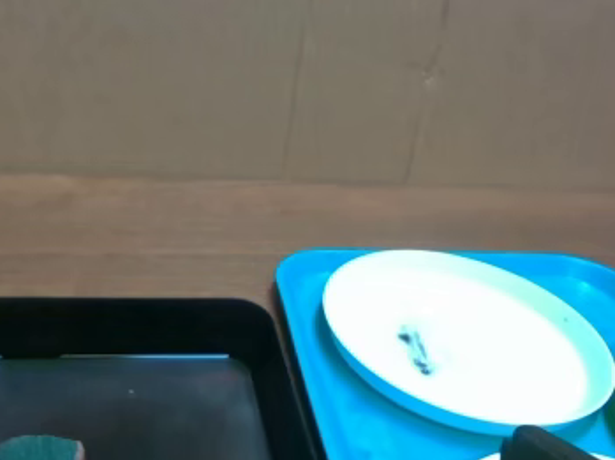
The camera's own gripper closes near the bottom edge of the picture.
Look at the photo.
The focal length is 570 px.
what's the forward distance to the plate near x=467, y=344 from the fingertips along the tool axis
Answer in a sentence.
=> I'd say 25.8 cm.
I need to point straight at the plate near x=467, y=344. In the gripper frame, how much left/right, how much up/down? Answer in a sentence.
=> Move the gripper 16.9 cm right and 16.3 cm down.
